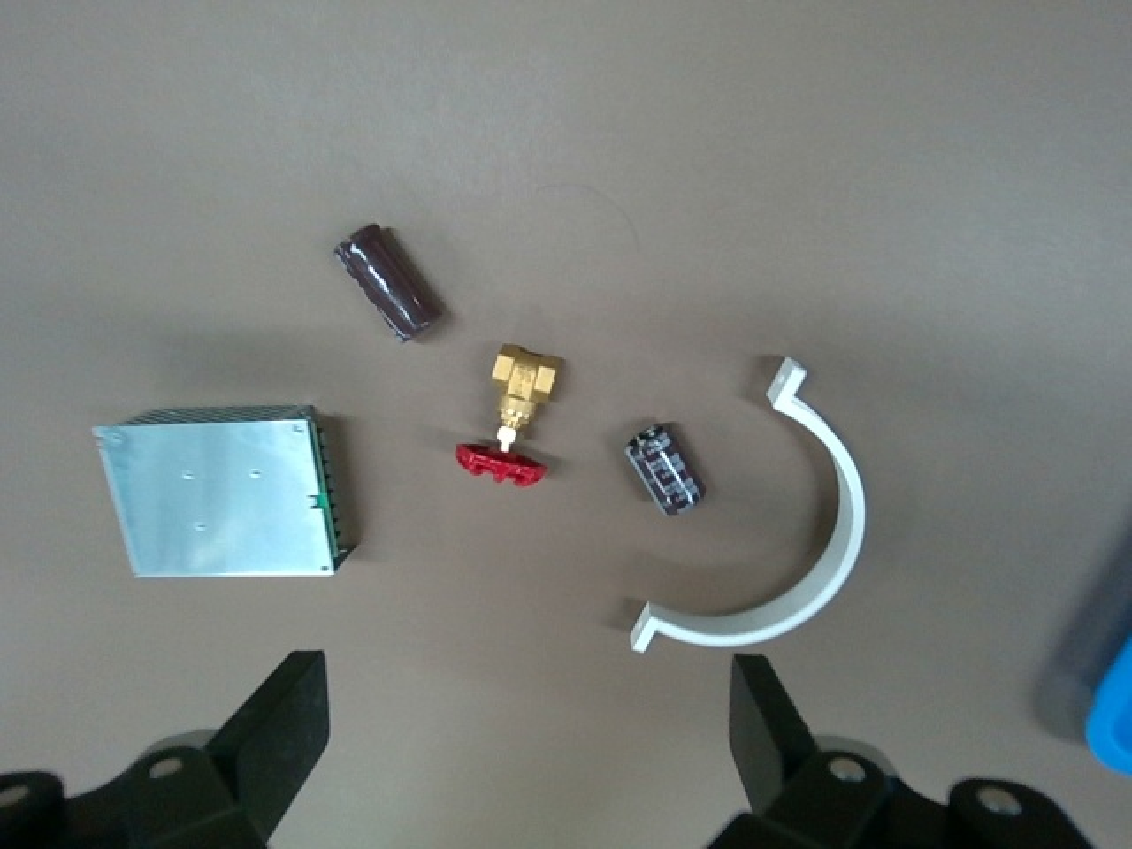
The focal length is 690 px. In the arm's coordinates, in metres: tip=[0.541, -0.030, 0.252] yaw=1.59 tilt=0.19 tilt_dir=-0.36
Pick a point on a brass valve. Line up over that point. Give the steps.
Brass valve: pixel (524, 375)
Going straight down, the gripper lands at: (584, 424)
Gap right in the picture: about -0.031 m
Gap up in the picture: about 0.034 m
Picture right, in the arm's axes = (cos(yaw), sin(yaw)) = (cos(1.59), sin(1.59)) = (-0.019, 1.000)
Picture up, in the arm's axes = (-sin(yaw), cos(yaw)) = (-1.000, -0.019)
Move = gap right * picture right + gap up * picture up = -0.031 * (-0.019, 1.000) + 0.034 * (-1.000, -0.019) = (-0.033, -0.032) m
Goal = tip + move = (0.541, -0.030) + (-0.033, -0.032) = (0.508, -0.062) m
Distance to move = sqrt((-0.033)^2 + (-0.032)^2) = 0.046 m
Already lined up (within 0.02 m)? 0.046 >= 0.02, so no
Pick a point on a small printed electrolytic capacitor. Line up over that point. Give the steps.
Small printed electrolytic capacitor: pixel (655, 451)
Going straight down, the gripper lands at: (584, 424)
Gap right in the picture: about 0.041 m
Gap up in the picture: about -0.009 m
Picture right, in the arm's axes = (cos(yaw), sin(yaw)) = (cos(1.59), sin(1.59)) = (-0.019, 1.000)
Picture up, in the arm's axes = (-sin(yaw), cos(yaw)) = (-1.000, -0.019)
Move = gap right * picture right + gap up * picture up = 0.041 * (-0.019, 1.000) + (-0.009) * (-1.000, -0.019) = (0.008, 0.041) m
Goal = tip + move = (0.541, -0.030) + (0.008, 0.041) = (0.549, 0.011) m
Distance to move = sqrt(0.008^2 + 0.041^2) = 0.042 m
Already lined up (within 0.02 m)? 0.042 >= 0.02, so no
